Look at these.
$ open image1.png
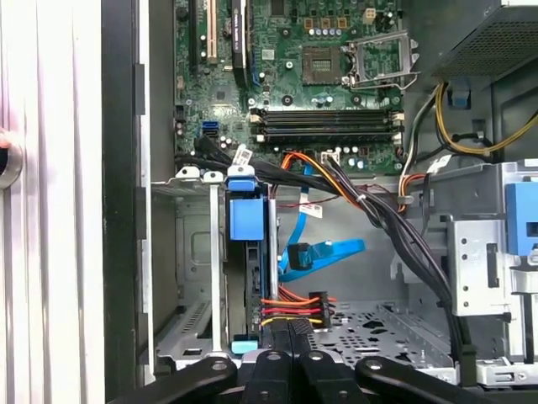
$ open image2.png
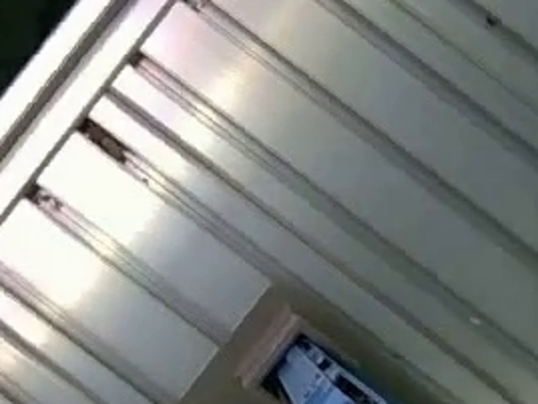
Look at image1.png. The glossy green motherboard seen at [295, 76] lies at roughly 0.36 m from the camera.
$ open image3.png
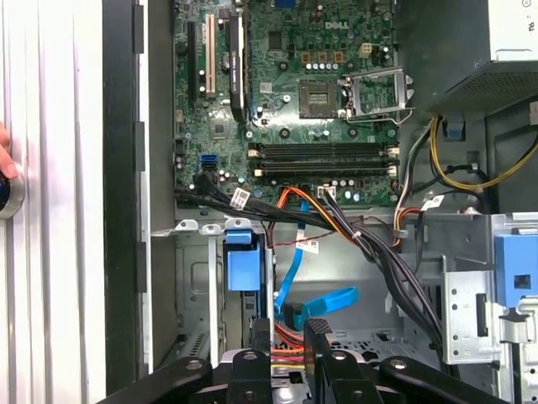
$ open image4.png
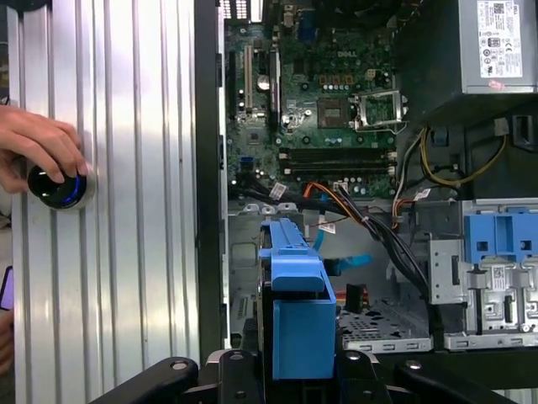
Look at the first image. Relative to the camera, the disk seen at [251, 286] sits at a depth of 0.22 m.
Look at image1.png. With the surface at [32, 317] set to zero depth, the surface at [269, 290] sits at -0.14 m.
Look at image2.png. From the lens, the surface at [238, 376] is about 0.36 m away.
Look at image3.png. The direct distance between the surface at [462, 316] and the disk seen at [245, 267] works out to 0.15 m.
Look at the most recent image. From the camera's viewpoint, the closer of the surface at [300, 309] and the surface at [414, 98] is the surface at [300, 309].
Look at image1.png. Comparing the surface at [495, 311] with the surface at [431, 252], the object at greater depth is the surface at [431, 252].
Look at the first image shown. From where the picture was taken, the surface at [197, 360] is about 0.21 m away.
